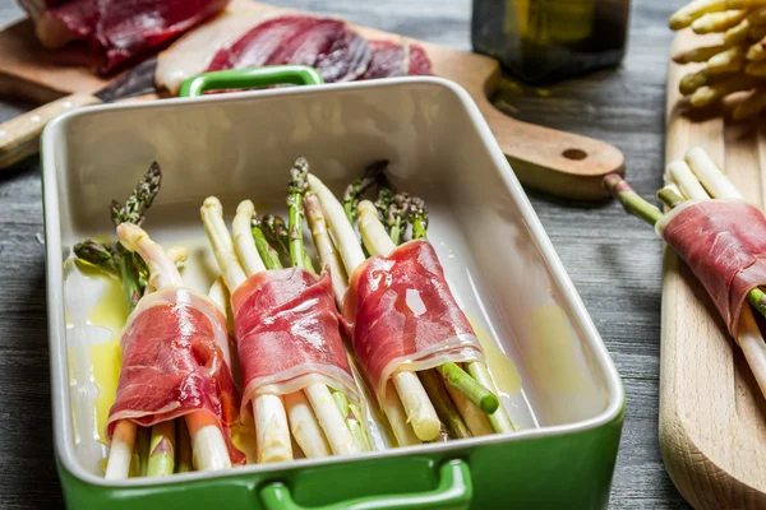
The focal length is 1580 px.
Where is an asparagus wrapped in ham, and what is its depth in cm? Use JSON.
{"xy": [289, 330], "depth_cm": 69.1}
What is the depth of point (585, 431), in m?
0.584
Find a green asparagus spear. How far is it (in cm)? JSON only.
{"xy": [296, 211], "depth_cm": 78.3}
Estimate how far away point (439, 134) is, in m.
0.838
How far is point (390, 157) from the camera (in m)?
0.853
